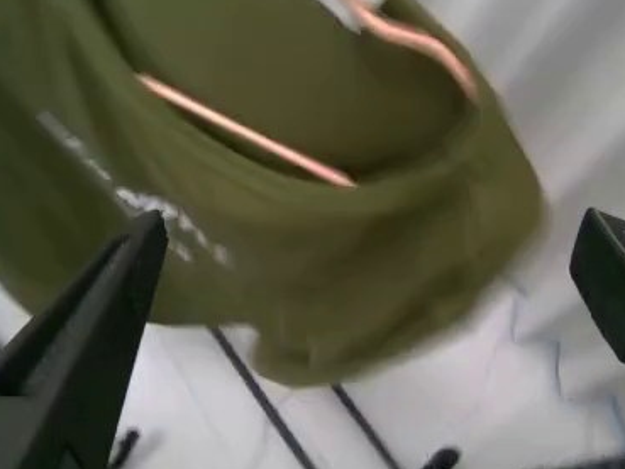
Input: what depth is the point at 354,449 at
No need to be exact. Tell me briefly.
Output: The depth at the point at 354,449 is 1078mm.
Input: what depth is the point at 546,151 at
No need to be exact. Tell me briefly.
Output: The depth at the point at 546,151 is 1147mm.
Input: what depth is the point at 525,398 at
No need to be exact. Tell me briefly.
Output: The depth at the point at 525,398 is 1241mm.
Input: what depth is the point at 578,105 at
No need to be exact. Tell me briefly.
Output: The depth at the point at 578,105 is 1042mm.
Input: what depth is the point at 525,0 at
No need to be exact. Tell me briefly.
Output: The depth at the point at 525,0 is 1045mm.
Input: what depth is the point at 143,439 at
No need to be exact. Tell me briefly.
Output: The depth at the point at 143,439 is 1010mm.
